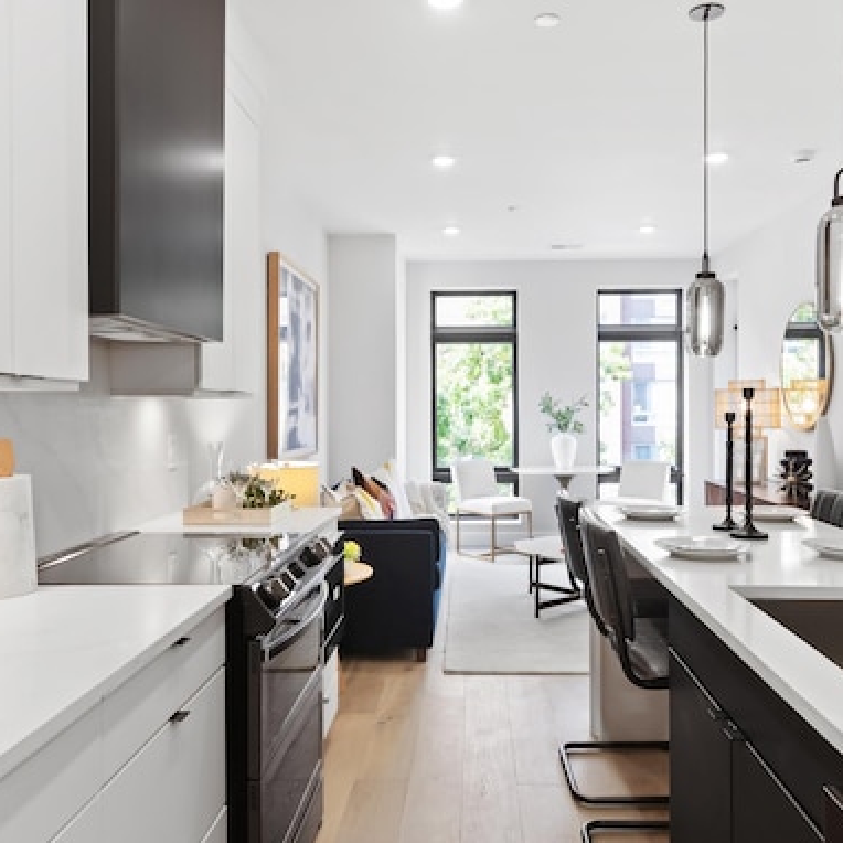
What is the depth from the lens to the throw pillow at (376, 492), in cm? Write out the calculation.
Edges: (350, 468), (395, 515)
Actual size parallel to the image plane ≈ 43.6 cm
Size in pixels = sqrt((395 - 350)^2 + (515 - 468)^2) = 65 px
Focal length ≈ 890 px
Distance = focal length * actual size / size in pixels = 890 * 43.6 / 65 = 597.0 cm
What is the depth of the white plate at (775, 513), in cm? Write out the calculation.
Edges: (752, 513), (805, 513)
Actual size parallel to the image plane ≈ 19.8 cm
Size in pixels = 805 - 752 = 53 px
Distance = focal length * actual size / size in pixels = 890 * 19.8 / 53 = 332.5 cm
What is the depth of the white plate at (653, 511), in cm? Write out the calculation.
Edges: (621, 512), (679, 512)
Actual size parallel to the image plane ≈ 22.1 cm
Size in pixels = 679 - 621 = 58 px
Distance = focal length * actual size / size in pixels = 890 * 22.1 / 58 = 339.1 cm
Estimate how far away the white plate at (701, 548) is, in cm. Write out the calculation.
Edges: (660, 547), (746, 547)
Actual size parallel to the image plane ≈ 22.9 cm
Size in pixels = 746 - 660 = 86 px
Distance = focal length * actual size / size in pixels = 890 * 22.9 / 86 = 237.0 cm
